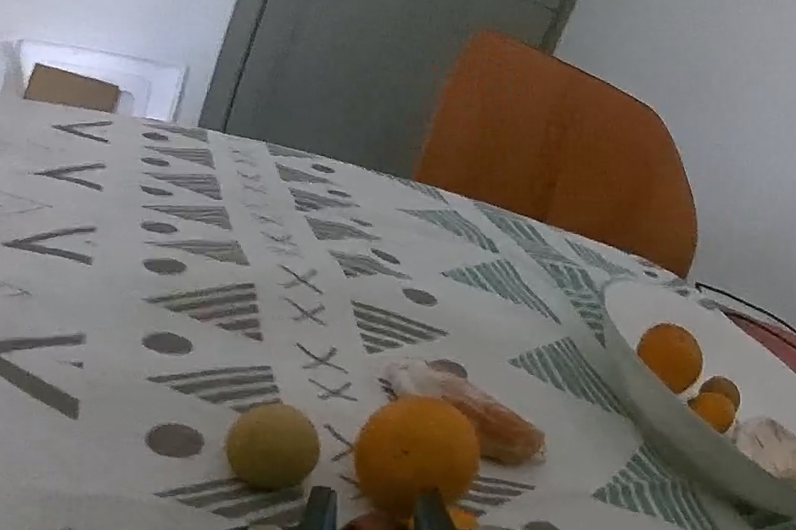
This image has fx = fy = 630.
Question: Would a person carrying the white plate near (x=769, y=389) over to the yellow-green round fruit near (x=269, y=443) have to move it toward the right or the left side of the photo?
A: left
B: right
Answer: A

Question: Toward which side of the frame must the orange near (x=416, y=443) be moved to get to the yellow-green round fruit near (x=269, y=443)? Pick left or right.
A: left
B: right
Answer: A

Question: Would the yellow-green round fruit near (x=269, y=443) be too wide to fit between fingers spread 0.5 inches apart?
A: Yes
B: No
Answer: A

